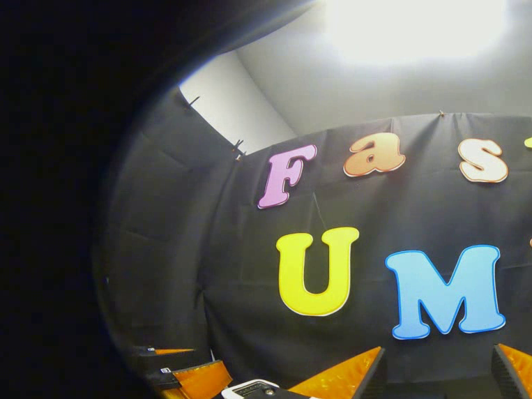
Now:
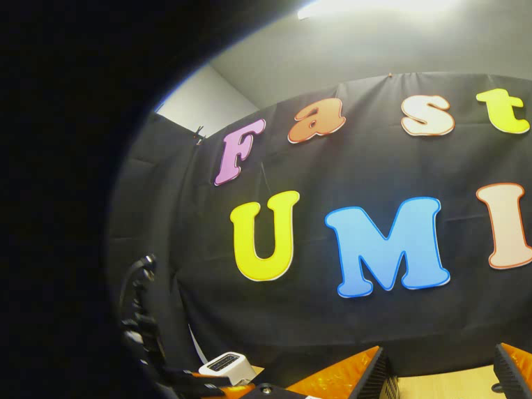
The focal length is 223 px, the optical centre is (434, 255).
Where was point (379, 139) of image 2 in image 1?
[439, 182]
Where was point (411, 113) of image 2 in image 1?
[468, 157]
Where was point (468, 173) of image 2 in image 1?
[523, 221]
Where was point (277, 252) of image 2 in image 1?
[331, 289]
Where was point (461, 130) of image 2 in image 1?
[514, 177]
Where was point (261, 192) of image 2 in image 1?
[313, 223]
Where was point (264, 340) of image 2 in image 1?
[305, 373]
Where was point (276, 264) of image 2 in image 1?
[328, 300]
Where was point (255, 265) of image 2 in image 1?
[303, 298]
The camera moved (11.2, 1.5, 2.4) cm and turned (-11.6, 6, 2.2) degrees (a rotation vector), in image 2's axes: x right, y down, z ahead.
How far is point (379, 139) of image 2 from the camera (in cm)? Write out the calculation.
Same point in image 1: (439, 182)
Lens distortion: too large to triangulate
Depth by eye ≈ 62.0 cm
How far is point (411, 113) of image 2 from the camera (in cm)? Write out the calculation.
Same point in image 1: (468, 157)
Lens distortion: too large to triangulate
Depth by eye ≈ 63.0 cm
